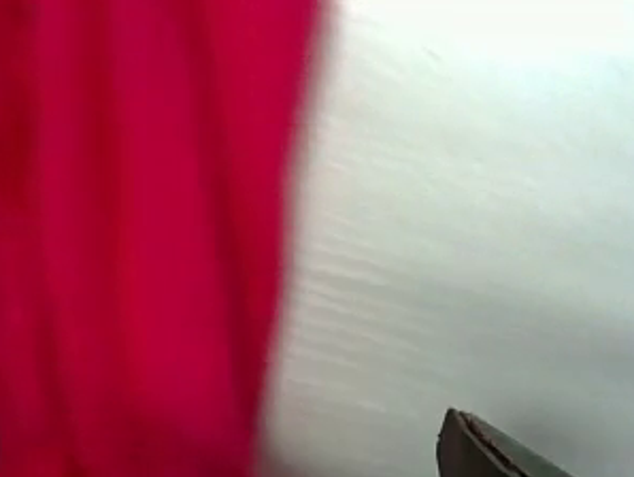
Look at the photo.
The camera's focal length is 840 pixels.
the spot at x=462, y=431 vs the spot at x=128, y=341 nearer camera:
The spot at x=462, y=431.
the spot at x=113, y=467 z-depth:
212 millimetres.
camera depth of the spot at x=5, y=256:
212 millimetres.
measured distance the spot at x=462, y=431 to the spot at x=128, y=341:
100 millimetres.
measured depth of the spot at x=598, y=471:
189 millimetres.
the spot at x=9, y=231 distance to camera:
211 millimetres.
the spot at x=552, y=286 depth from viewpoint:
186 millimetres.
